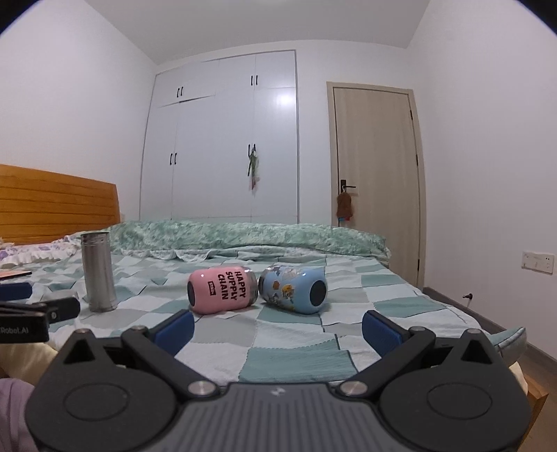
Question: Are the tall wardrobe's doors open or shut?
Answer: The wardrobe's doors are shut.

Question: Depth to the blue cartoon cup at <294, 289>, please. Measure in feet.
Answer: 1.4 ft from the camera.

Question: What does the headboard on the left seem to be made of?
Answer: It seems to be made of wood.

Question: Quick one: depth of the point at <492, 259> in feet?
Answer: Depth: 4.0 ft.

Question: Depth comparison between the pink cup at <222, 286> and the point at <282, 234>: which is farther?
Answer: The point at <282, 234> is the more distant one.

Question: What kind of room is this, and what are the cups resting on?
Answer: It looks like a bedroom, and the cups are on a bed with a checked cover.

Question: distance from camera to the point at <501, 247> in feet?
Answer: The camera is 3.7 ft from the point at <501, 247>.

